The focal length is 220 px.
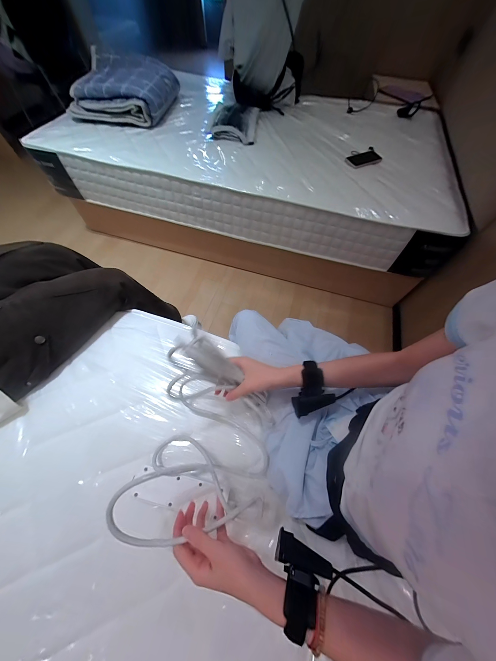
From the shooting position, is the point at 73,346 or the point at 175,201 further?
the point at 175,201

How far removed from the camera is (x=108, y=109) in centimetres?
104.9

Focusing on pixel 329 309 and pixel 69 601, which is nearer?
pixel 69 601

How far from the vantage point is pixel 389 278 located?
1087 mm

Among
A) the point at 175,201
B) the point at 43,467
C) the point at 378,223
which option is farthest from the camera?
the point at 175,201

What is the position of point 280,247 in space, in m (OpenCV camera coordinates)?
(0.158, -0.401, 1.057)

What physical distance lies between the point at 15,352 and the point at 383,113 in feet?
6.216

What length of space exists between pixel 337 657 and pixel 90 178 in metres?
1.604

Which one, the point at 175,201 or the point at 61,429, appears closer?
the point at 61,429

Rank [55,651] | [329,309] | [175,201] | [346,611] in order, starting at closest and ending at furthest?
[346,611], [55,651], [175,201], [329,309]

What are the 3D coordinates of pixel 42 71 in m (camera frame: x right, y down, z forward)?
(-1.533, -1.927, 1.627)

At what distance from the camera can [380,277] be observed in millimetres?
1097

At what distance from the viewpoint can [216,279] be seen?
1.324 m

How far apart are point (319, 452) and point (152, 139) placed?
141.0 centimetres

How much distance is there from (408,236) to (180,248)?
3.726 feet

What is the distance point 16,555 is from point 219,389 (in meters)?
0.444

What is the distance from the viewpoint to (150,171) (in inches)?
36.77

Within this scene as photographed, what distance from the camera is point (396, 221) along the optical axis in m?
0.827

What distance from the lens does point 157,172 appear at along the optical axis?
92.9 cm

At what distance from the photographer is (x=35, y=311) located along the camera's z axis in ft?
1.600

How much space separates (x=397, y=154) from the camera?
974 millimetres

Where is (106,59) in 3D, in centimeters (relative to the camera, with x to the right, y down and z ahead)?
(-73.9, -141.5, 114.2)

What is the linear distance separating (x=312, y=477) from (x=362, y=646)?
6.51 inches
